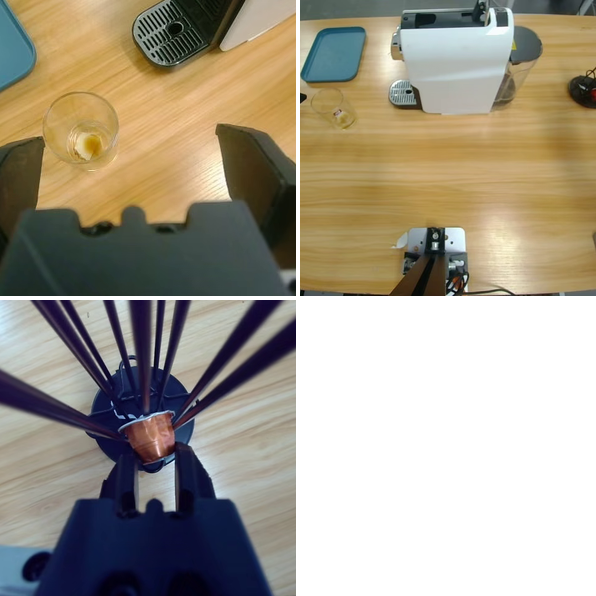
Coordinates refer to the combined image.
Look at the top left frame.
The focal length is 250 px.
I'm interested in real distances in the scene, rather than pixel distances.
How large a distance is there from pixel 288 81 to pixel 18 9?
1.239ft

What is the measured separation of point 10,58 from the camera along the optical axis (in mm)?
318

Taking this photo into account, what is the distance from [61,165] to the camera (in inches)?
11.71

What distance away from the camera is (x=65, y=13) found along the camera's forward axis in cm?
33.9

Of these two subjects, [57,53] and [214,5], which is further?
[57,53]

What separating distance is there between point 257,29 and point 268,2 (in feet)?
0.177

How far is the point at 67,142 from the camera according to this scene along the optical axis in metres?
0.301

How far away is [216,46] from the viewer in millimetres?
336

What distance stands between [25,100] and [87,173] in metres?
0.126

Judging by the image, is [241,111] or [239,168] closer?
[239,168]

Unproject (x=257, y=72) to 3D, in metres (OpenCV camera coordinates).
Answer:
(0.144, -0.099, 0.344)

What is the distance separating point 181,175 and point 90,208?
4.63 inches

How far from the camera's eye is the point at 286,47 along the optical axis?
35.6 centimetres

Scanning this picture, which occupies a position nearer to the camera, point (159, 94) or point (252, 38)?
point (159, 94)

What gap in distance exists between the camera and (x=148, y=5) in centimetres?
35.2

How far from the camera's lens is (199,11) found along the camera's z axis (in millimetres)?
300

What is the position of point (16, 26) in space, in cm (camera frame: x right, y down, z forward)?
(-17.8, -16.5, 32.5)
